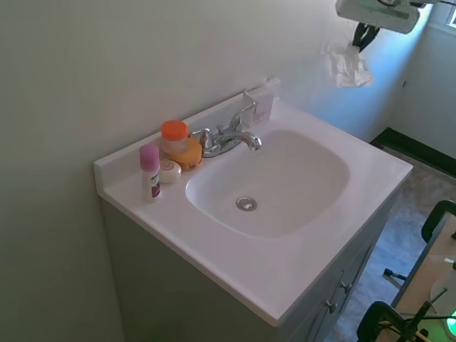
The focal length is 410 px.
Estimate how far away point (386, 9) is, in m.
0.946
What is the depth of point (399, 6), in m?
0.930
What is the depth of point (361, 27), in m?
0.991
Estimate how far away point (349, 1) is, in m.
0.926
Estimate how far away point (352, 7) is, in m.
0.939
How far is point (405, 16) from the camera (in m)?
0.960
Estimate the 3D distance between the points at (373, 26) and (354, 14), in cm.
6.8
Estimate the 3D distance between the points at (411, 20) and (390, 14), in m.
0.055
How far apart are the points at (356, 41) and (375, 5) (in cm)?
10.2
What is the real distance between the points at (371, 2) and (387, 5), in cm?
3.6
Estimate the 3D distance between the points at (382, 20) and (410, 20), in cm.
6.6
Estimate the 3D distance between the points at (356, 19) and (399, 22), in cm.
10.3
